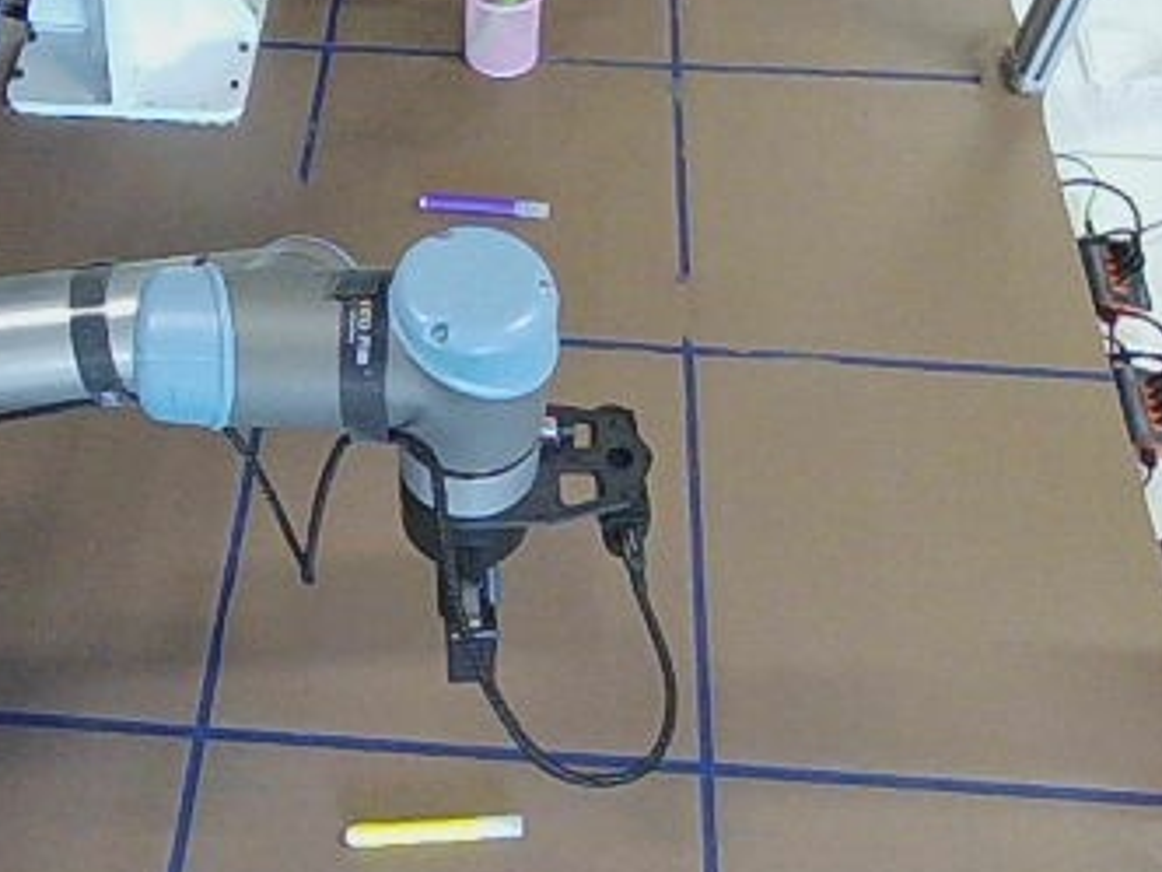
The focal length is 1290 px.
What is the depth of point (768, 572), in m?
1.104
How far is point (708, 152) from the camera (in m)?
1.394
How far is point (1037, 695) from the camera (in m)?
1.041
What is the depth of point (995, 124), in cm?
141.2
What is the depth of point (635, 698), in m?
1.034
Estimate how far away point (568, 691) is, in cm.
104.3
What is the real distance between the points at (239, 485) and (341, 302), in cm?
59.8
